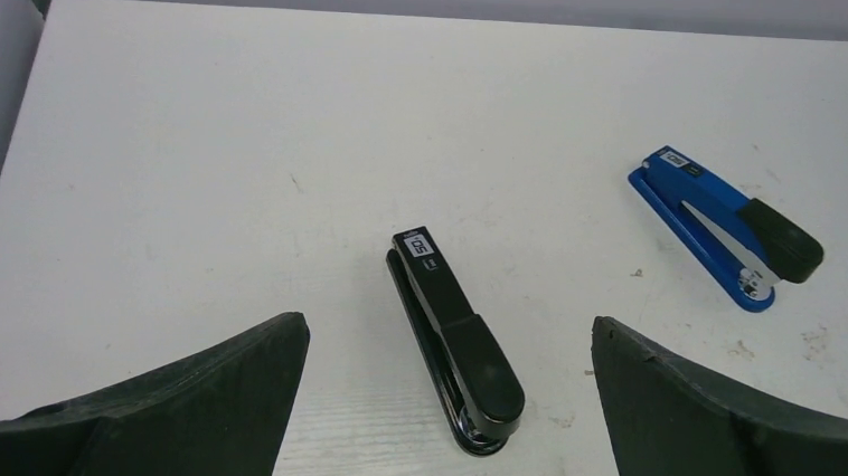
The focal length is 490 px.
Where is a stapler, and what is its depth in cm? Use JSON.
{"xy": [748, 245], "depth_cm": 35.6}
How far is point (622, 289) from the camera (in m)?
0.372
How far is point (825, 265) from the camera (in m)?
0.415
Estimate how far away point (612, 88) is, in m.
0.466
